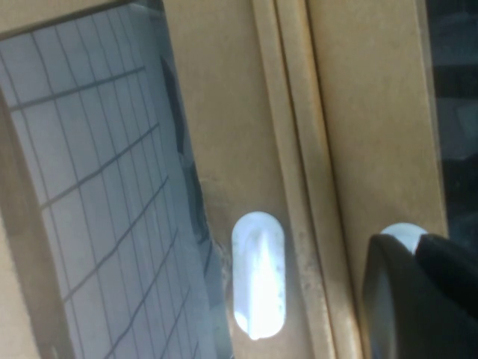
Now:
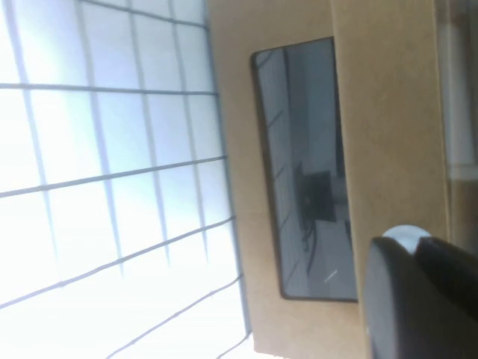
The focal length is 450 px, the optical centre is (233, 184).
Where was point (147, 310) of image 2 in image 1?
out of view
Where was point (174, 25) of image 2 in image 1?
out of view
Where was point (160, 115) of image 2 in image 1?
out of view
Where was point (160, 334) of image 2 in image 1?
out of view
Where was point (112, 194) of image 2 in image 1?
out of view
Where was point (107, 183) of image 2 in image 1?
out of view
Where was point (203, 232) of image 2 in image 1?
out of view
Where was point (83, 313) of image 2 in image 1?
out of view
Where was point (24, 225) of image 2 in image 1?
out of view
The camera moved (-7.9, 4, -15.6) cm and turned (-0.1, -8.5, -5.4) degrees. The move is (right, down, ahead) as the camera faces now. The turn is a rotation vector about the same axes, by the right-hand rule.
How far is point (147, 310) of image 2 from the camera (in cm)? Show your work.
Match in image 1: out of view, so can't triangulate
Depth ≈ 27.3 cm
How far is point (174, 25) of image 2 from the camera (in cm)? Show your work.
Match in image 1: out of view, so can't triangulate
Depth ≈ 31.5 cm
